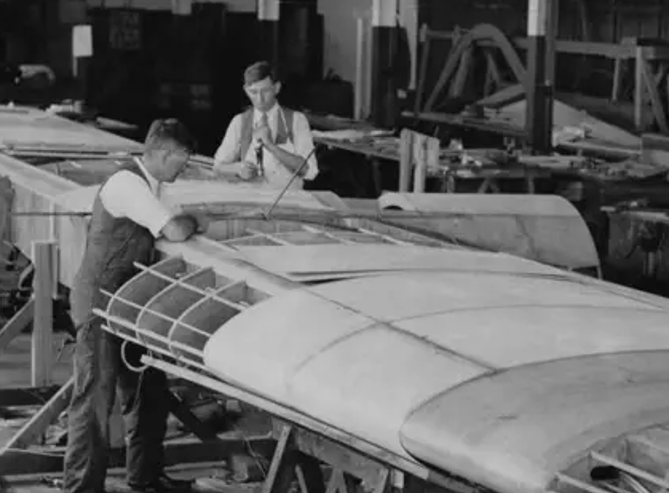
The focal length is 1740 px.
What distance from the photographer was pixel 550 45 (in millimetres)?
16548

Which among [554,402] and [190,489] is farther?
[190,489]

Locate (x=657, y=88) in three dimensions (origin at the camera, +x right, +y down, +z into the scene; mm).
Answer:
(3266, -1601, 17589)

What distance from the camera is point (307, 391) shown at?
5368mm

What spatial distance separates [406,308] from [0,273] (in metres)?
9.78

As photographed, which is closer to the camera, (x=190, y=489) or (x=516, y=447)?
(x=516, y=447)

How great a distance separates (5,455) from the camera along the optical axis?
28.7 ft

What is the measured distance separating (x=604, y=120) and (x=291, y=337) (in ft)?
42.4

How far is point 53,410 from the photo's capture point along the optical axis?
28.8 feet

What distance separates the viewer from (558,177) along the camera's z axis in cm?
1452

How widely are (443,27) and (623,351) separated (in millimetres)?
18916

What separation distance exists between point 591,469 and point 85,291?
4.09m

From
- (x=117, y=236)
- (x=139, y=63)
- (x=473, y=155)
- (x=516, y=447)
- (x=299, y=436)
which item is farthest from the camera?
(x=139, y=63)

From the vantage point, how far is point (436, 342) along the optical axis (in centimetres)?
537

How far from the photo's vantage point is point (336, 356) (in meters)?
5.45

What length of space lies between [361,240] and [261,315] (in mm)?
1677

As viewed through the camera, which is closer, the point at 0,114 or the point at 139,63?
the point at 0,114

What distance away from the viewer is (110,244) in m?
7.72

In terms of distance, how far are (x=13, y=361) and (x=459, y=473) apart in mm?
7644

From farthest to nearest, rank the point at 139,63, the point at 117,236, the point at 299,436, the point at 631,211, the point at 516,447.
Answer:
the point at 139,63 > the point at 631,211 > the point at 117,236 > the point at 299,436 > the point at 516,447

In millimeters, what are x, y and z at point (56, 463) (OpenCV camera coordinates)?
(-1404, 1098, 8797)

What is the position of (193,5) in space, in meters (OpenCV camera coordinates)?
(-2.02, -3.46, 25.15)

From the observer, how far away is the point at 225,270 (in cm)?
675
